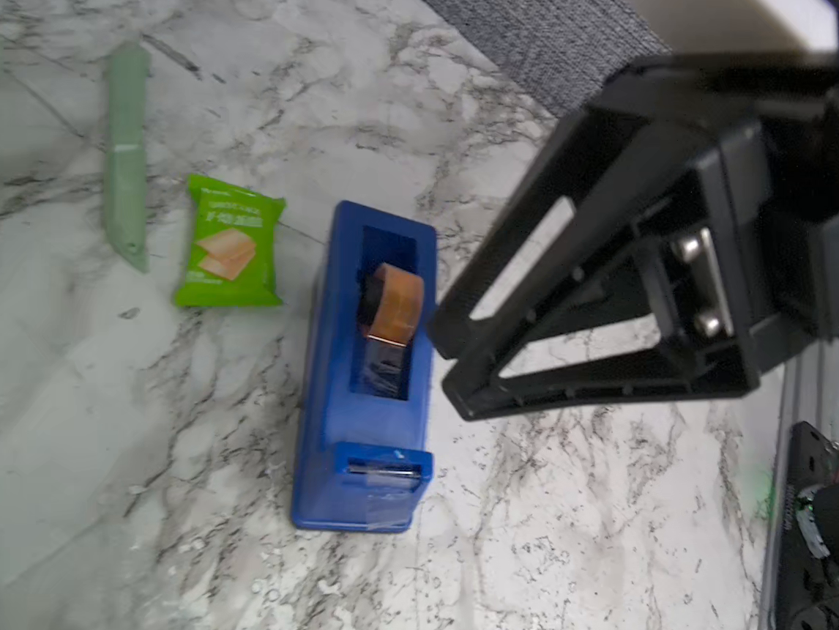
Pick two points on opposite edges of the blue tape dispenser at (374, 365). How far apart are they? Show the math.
Physical span ≈ 15.2 cm
Opposite edges: (357, 530), (391, 215)
Span in pixels = sqrt((391 - 357)^2 + (530 - 215)^2) = 317 px
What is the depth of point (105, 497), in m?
0.21
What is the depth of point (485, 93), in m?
0.48
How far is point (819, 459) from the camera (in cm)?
43.6
